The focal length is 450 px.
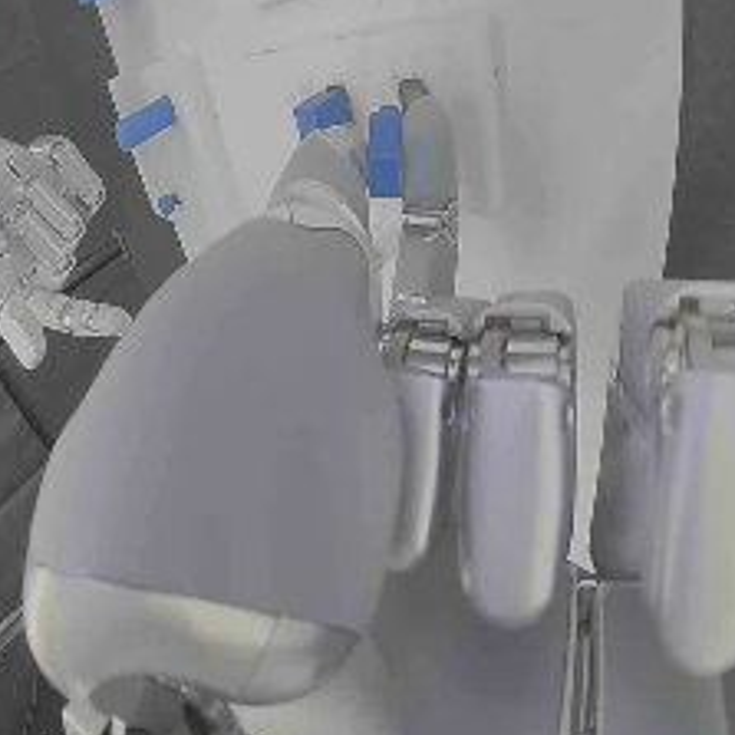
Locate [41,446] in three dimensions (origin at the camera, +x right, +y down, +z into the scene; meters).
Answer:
(-0.830, 0.200, 0.963)

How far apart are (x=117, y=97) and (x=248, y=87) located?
7.47 inches

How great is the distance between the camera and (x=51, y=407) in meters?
0.94

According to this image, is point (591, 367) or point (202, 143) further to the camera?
point (202, 143)

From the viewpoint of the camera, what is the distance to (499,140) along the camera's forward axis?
12.3 cm

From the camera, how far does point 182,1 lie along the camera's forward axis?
0.19 metres

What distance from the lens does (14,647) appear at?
2.806 feet

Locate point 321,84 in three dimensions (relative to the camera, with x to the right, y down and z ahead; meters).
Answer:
(-0.017, -0.086, 0.152)

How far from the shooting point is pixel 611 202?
0.378 ft

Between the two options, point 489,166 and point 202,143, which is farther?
point 202,143

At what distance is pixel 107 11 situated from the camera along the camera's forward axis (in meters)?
0.26

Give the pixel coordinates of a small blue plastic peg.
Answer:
(383, 149)

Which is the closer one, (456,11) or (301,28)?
(456,11)

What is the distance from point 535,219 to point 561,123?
29mm

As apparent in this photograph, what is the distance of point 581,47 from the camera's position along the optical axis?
9.5 cm

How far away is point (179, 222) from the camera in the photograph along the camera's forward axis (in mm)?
329

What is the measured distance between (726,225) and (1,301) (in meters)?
0.33
